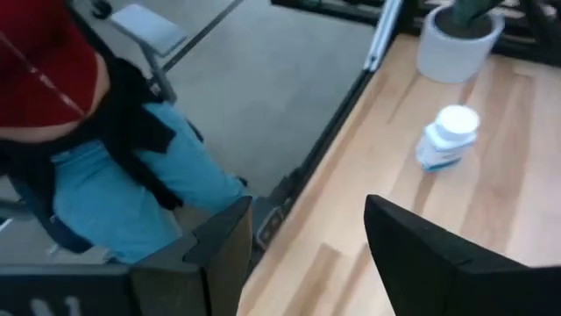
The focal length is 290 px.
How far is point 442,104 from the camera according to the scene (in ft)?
1.371

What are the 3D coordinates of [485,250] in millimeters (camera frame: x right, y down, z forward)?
(46, 21, 64)

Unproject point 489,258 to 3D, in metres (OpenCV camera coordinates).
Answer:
(0.044, 0.021, 0.060)

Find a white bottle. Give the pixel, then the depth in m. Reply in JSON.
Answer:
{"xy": [447, 135], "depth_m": 0.305}

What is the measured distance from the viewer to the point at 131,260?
28.89 inches

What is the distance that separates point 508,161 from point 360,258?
23.0 centimetres

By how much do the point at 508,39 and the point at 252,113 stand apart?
3.903 ft

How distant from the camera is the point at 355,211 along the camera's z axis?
0.351m

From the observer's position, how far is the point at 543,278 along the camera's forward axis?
4.0 cm

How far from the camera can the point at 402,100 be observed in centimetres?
43.1

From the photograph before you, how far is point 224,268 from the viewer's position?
0.071 metres

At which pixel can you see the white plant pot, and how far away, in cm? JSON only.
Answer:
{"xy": [456, 39], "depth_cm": 39.2}

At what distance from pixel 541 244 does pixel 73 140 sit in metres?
0.754

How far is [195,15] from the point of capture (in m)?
2.138

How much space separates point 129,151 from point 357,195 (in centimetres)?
56.2

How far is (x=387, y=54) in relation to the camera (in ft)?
1.615

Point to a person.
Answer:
[80, 124]

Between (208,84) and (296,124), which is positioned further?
(208,84)

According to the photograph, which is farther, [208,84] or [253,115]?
[208,84]

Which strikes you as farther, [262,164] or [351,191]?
[262,164]
